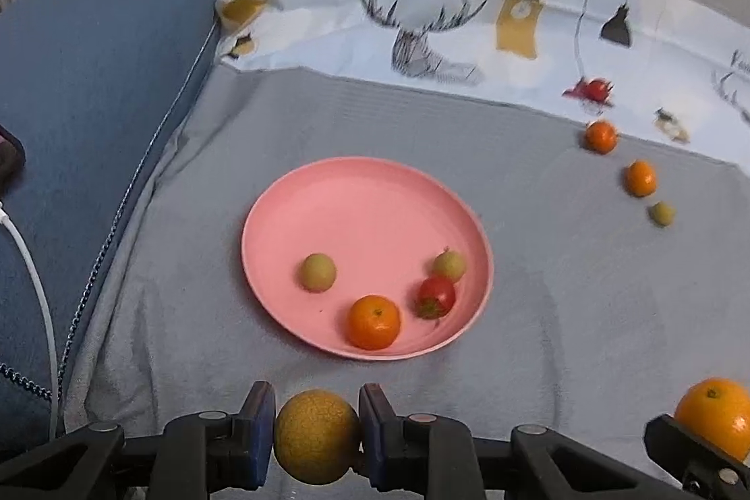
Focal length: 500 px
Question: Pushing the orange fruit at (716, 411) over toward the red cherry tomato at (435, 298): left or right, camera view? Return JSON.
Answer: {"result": "left"}

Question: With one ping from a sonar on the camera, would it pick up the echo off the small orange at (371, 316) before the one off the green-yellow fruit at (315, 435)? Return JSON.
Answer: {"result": "no"}

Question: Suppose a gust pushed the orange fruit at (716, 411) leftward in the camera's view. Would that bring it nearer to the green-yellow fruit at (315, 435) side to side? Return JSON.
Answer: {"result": "yes"}

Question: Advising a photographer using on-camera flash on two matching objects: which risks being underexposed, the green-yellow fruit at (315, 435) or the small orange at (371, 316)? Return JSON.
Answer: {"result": "the small orange"}

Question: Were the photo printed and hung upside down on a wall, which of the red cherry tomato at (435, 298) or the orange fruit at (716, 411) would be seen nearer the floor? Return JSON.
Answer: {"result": "the red cherry tomato"}

